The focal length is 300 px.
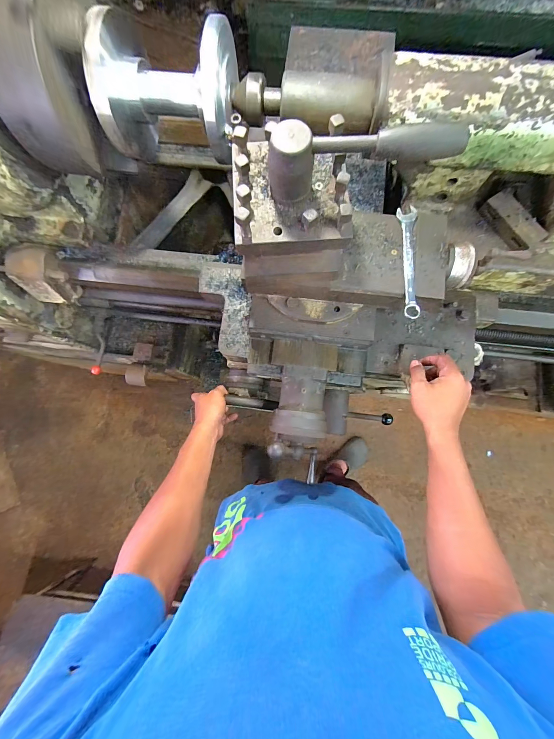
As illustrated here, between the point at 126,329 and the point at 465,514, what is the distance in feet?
3.58

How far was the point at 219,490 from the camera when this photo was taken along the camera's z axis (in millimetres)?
1515

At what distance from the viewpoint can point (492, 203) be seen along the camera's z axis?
0.54 m

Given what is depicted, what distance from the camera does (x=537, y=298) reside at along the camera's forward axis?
2.062 feet

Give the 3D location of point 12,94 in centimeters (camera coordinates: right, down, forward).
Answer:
(-34.2, -35.6, 38.9)

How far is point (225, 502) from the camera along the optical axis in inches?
27.42

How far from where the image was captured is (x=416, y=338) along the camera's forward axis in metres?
0.57

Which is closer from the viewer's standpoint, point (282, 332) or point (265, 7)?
point (282, 332)

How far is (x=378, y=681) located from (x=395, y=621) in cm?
7.3

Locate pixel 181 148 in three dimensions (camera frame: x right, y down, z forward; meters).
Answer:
(-0.228, -0.530, 0.723)

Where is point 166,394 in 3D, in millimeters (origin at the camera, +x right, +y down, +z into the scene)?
(-535, 121, 1458)

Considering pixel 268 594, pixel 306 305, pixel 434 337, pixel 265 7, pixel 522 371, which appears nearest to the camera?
pixel 268 594

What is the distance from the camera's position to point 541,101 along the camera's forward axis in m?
0.38

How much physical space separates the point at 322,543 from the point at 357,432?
1.13 metres

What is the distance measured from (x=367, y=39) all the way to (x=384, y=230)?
0.51m

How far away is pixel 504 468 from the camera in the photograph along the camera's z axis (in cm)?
146.0

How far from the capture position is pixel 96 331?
0.94m

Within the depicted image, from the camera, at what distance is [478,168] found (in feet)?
1.52

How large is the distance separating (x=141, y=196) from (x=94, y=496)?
1.41 metres

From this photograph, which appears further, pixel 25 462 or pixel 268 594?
pixel 25 462

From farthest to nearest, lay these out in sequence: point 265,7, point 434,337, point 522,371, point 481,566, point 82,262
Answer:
point 265,7 > point 522,371 > point 82,262 > point 434,337 > point 481,566

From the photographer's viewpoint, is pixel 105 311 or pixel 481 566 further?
pixel 105 311

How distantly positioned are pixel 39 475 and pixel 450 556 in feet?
6.35
